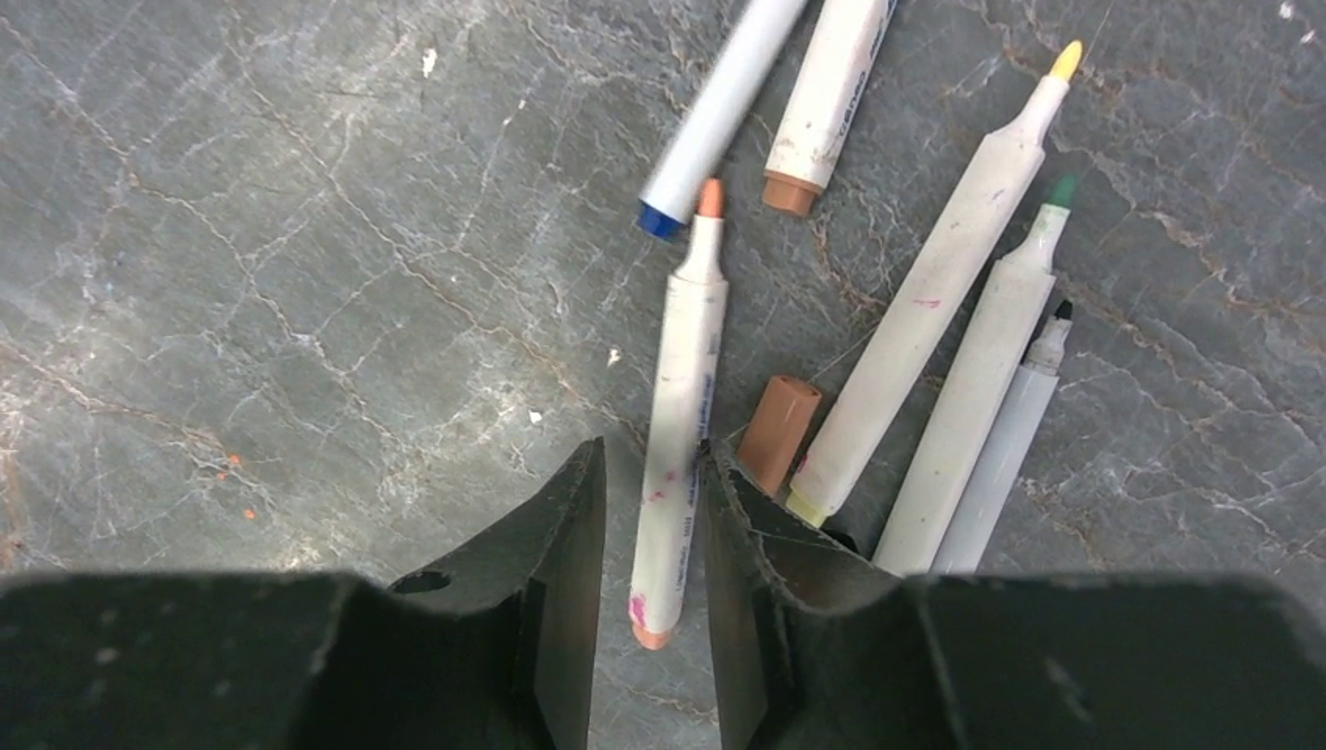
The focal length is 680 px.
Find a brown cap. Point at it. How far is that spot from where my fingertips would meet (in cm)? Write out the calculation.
Where the fingertips would meet: at (652, 453), depth ≈ 15.0 cm
Brown cap: at (771, 441), depth ≈ 15.4 cm
Forward = object depth - fingertip depth = 15.4 - 15.0 = 0.4 cm
Right of the fingertips ≈ 2.7 cm
Down from the fingertips ≈ -0.2 cm
Total distance = sqrt(forward^2 + right^2 + down^2) = sqrt(0.4^2 + 2.7^2 + (-0.2)^2) = 2.7 cm
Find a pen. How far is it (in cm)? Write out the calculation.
Location: (1010, 155)
Edge pixels: (913, 265), (963, 293)
Apparent size = sqrt((963 - 913)^2 + (293 - 265)^2) = 57 px
True size ≈ 1.2 cm
Depth = focal length * true size / apparent size = 680 * 1.2 / 57 = 14.3 cm
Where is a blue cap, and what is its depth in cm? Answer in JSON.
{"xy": [655, 222], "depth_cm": 14.2}
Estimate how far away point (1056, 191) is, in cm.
13.7
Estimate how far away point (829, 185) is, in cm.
14.3
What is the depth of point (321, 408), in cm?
16.2
